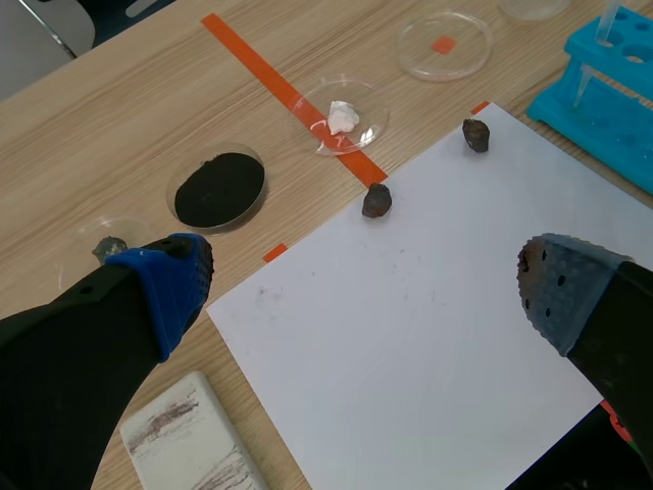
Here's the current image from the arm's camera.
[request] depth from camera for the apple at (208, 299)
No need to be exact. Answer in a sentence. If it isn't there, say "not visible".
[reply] not visible
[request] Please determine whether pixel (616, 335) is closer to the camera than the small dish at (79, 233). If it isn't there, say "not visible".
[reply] Yes.
